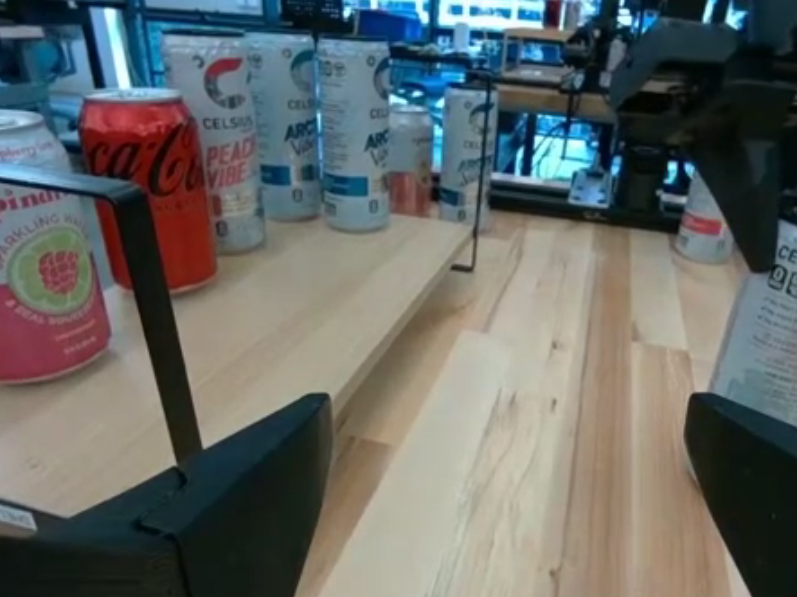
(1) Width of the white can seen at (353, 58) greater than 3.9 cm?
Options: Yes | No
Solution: Yes
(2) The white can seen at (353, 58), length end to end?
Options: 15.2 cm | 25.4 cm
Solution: 15.2 cm
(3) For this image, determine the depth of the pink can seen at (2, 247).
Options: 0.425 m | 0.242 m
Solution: 0.242 m
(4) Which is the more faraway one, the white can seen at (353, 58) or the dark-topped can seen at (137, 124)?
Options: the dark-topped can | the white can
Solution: the white can
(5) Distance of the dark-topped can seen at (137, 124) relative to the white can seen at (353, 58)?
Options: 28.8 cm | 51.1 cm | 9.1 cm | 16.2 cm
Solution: 16.2 cm
